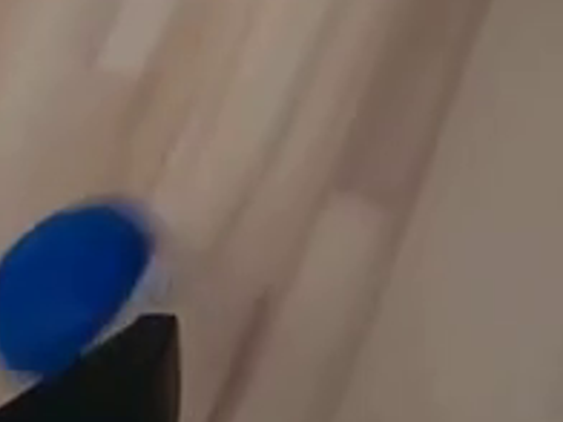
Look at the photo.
- Estimate the camera's range to the surface at [133, 228]. Measure in mm. Answer in a sentence.
- The surface at [133, 228] lies at roughly 329 millimeters from the camera.
- For the log: distance between the surface at [492, 320] and the surface at [35, 35], in mm? Answer in a sentence.
- The surface at [492, 320] and the surface at [35, 35] sit about 235 millimeters from each other.
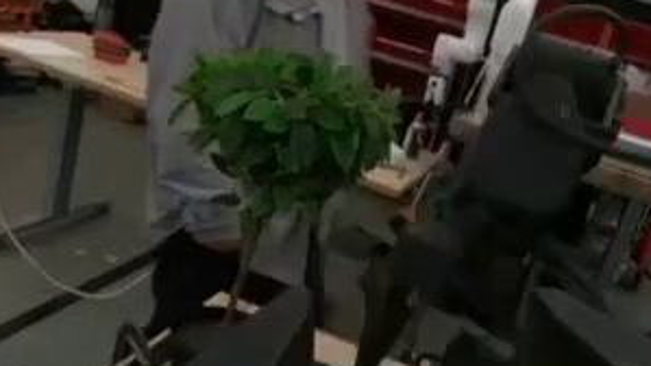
- Estimate the camera's range to the surface at [101, 171]. Measure in mm. Answer in a sentence.
- The surface at [101, 171] lies at roughly 3671 millimeters from the camera.
- For the log: distance between the surface at [103, 351] and the surface at [33, 332], in mm? Answer in a sentence.
- The surface at [103, 351] and the surface at [33, 332] sit about 224 millimeters from each other.
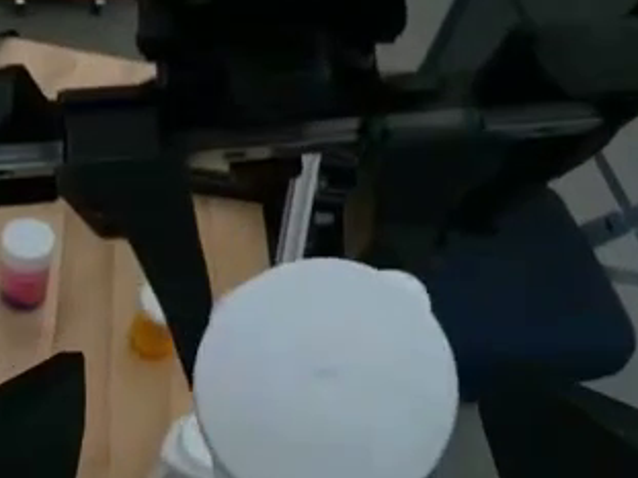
- Estimate the camera's range to the surface at [636, 282]. Measure in mm. Answer in a sentence.
- The surface at [636, 282] lies at roughly 2284 millimeters from the camera.
- For the log: distance between the surface at [636, 282] and the surface at [85, 117], in mm? Answer in a sentence.
- The surface at [636, 282] and the surface at [85, 117] sit about 2394 millimeters from each other.
